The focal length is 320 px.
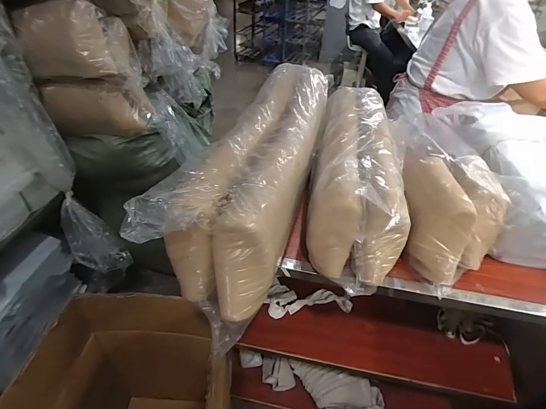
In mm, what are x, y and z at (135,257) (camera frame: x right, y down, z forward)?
(-529, 204, 1236)

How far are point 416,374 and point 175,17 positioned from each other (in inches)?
47.05

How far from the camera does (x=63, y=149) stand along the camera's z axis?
2.814ft

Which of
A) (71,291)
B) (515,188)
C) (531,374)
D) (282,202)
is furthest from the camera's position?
(71,291)

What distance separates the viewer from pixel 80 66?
2.533 feet

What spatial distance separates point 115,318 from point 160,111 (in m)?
0.65

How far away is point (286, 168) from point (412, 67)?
32.41 inches

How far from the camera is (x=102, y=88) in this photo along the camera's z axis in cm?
82.2

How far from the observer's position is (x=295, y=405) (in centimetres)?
106.8

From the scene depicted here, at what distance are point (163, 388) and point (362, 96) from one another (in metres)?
1.15

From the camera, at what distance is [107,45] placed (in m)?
0.79

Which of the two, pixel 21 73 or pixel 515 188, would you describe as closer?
pixel 515 188

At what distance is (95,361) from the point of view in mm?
841

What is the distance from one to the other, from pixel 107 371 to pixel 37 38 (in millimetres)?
870

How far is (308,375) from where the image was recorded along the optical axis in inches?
40.27

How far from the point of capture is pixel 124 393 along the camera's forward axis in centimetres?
101.7

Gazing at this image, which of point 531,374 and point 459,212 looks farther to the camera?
point 531,374

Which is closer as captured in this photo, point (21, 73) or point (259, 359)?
point (21, 73)

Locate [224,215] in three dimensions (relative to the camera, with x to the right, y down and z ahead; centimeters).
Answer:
(-6.7, 1.5, 44.3)

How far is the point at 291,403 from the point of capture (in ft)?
3.52

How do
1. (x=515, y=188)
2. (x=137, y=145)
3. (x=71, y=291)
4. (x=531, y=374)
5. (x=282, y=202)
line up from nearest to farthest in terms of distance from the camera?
(x=282, y=202) < (x=515, y=188) < (x=531, y=374) < (x=137, y=145) < (x=71, y=291)

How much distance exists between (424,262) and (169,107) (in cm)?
99.2

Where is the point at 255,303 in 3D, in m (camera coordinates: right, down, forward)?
(-0.027, 0.155, 0.500)
